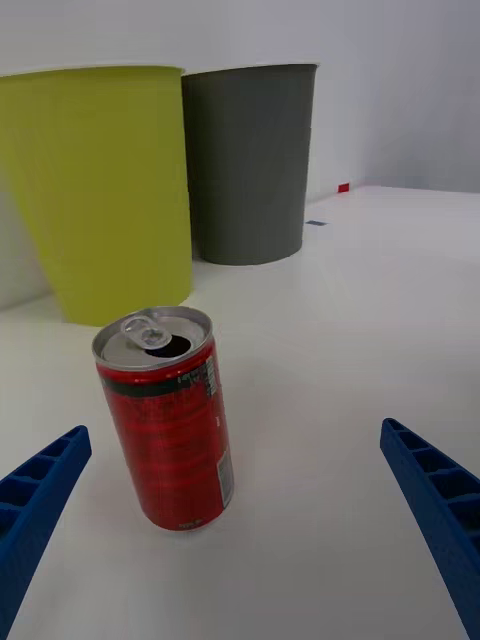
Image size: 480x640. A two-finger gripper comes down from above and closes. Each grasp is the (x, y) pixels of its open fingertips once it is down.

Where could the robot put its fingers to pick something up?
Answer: [[83, 408], [241, 367]]

